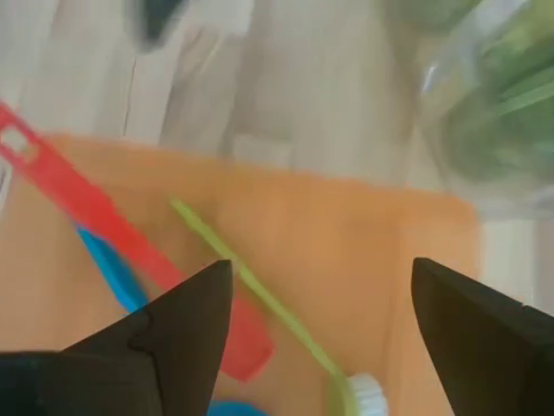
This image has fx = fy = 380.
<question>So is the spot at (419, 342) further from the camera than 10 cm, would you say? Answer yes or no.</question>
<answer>Yes.</answer>
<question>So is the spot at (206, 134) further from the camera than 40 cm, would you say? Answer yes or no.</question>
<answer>No.</answer>
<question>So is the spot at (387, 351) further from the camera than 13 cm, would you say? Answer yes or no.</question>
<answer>Yes.</answer>
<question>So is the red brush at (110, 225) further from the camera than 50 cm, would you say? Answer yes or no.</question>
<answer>No.</answer>
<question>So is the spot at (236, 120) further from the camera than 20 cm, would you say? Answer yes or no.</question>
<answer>Yes.</answer>
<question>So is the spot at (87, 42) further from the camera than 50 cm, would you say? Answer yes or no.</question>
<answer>No.</answer>
